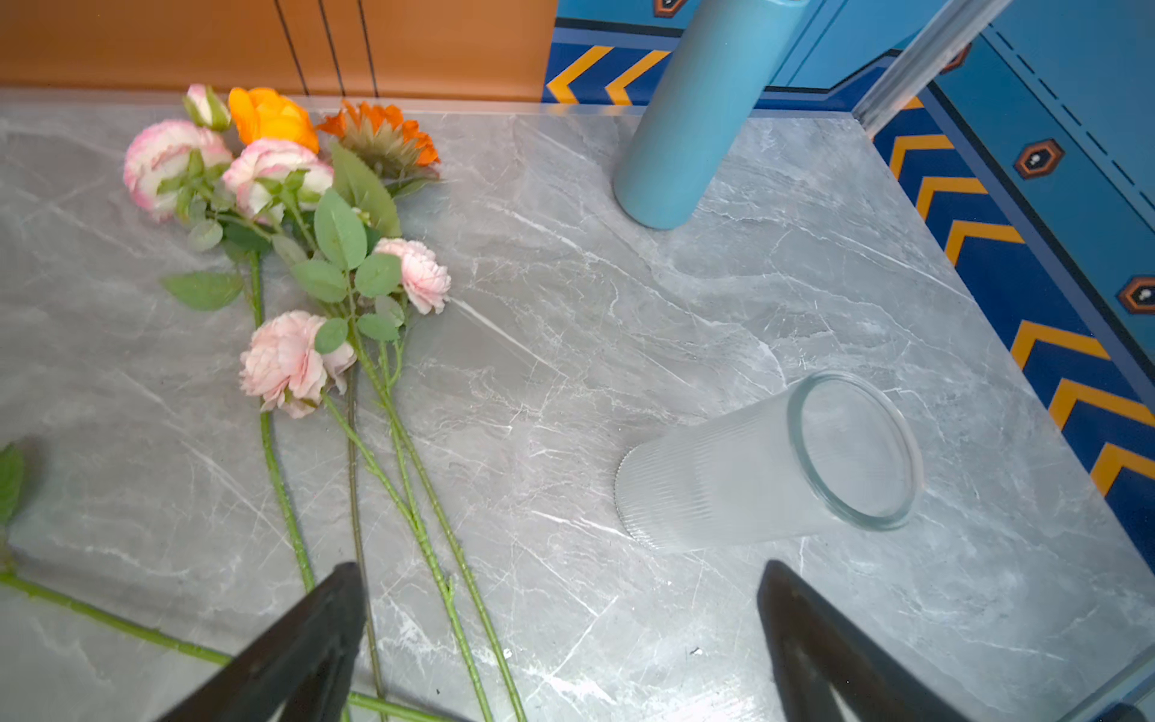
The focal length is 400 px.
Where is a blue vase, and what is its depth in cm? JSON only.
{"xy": [736, 41], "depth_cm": 30.8}
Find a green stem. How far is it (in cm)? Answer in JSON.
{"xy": [351, 452], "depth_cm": 30.9}
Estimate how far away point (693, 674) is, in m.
0.310
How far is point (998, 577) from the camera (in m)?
0.404
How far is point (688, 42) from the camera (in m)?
0.333
